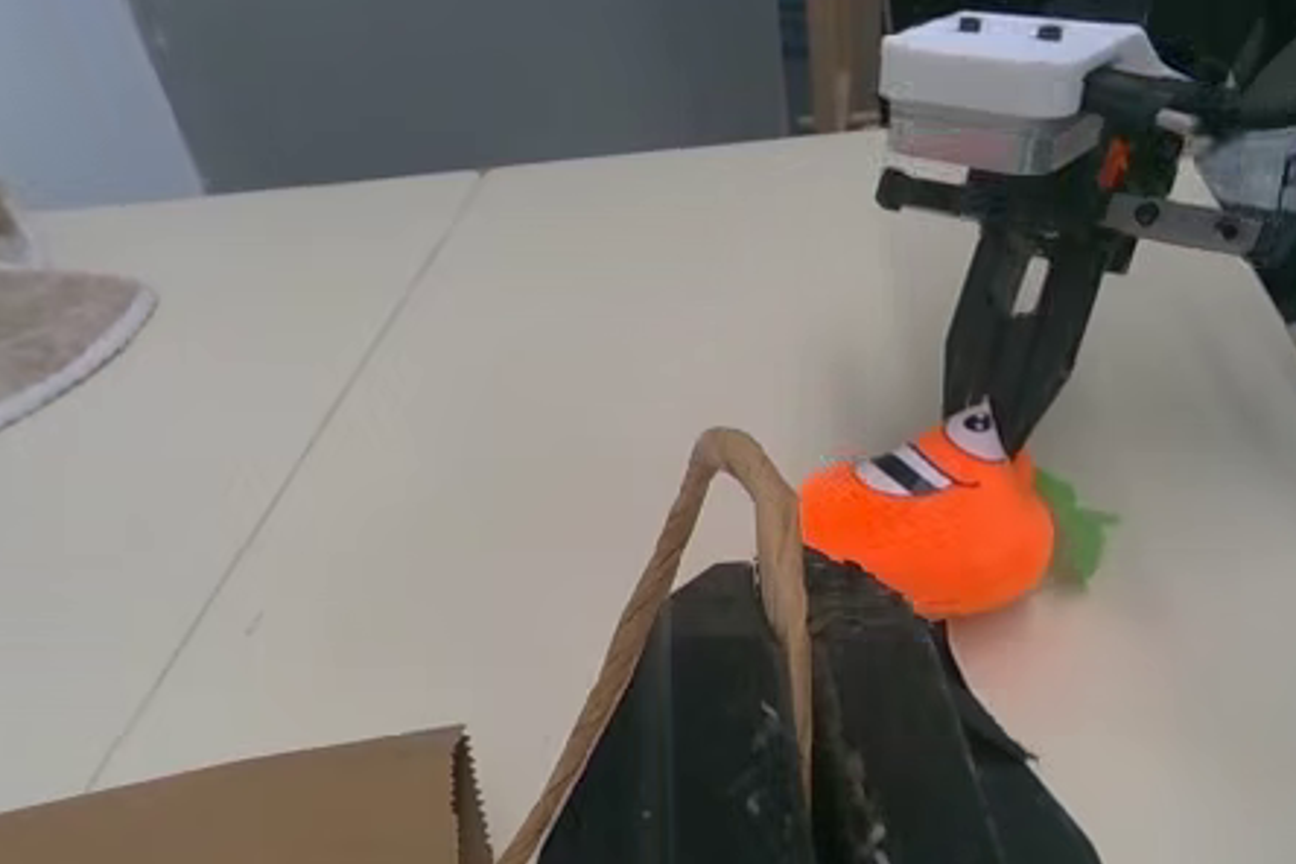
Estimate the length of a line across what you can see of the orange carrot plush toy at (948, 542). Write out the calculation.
Actual span ≈ 5.0 cm
Edges: (907, 444), (978, 611)
Span in pixels = √((978 - 907)² + (611 - 444)²) = 181 px
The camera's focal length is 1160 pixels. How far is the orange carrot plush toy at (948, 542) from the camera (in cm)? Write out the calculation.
Depth = focal length × actual span / span in pixels = 1160 × 5.0 / 181 = 32.0 cm
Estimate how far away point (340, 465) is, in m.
0.443
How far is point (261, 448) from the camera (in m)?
0.462
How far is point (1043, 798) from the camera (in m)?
0.067
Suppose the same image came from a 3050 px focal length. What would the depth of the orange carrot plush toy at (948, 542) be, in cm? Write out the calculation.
Depth = focal length × actual span / span in pixels = 3050 × 5.0 / 181 = 84.3 cm
